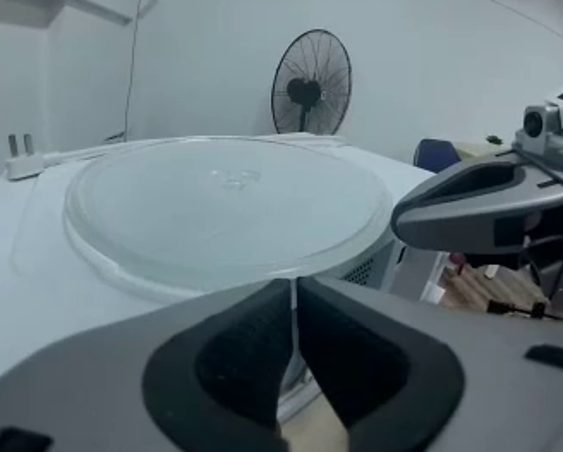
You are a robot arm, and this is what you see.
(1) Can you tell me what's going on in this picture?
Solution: A gripper is held near a round glass plate lying on a white surface, with a black fan by the wall behind it and another gripper off to the right.
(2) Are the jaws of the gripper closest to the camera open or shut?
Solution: They are closed, with the tips touching or nearly so.
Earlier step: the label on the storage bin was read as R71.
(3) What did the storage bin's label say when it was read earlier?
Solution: It said R71.
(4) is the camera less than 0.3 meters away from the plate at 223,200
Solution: Yep.
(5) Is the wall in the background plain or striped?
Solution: Plain
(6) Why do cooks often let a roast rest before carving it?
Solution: Resting helps the meat hold on to its juices when it is cut.
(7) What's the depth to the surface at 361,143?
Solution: ~1.9 meters.
